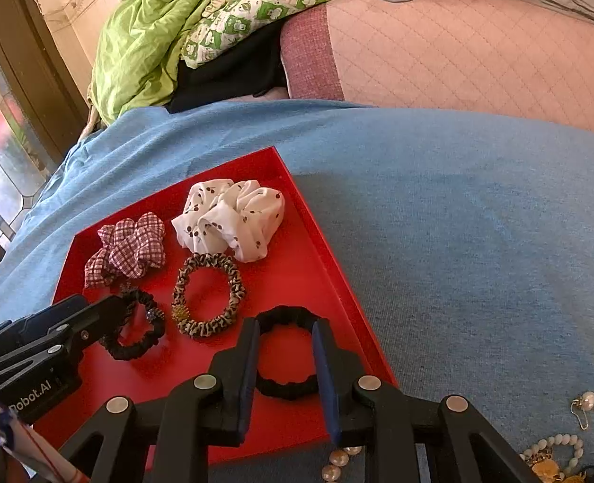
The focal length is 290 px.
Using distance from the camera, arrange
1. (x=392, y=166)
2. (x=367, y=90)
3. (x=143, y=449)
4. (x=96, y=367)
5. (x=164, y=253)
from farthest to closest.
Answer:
(x=367, y=90), (x=392, y=166), (x=164, y=253), (x=96, y=367), (x=143, y=449)

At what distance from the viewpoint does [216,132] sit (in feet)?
1.304

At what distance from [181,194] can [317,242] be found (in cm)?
15.1

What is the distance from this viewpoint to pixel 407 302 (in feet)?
0.547

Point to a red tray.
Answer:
(336, 298)

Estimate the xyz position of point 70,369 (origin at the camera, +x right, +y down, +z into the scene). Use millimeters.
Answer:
(-90, 51, 82)

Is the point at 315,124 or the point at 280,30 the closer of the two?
the point at 315,124

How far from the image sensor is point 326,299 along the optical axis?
0.588ft

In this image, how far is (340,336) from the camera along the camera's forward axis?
0.160m

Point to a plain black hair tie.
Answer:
[286, 350]

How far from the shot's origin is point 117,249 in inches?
8.25

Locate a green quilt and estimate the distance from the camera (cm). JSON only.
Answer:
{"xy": [204, 9], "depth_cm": 41.1}

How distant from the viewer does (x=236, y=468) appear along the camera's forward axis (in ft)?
0.389

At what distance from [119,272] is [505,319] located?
294mm

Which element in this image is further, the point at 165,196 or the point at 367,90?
the point at 367,90

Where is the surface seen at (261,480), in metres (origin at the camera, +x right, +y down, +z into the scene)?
(-0.016, 0.123, 0.112)

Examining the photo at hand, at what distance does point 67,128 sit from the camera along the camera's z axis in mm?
763

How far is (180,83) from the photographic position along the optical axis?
49.9cm

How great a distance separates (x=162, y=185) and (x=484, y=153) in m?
0.370

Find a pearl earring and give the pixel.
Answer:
[584, 403]

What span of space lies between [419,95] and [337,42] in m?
0.142
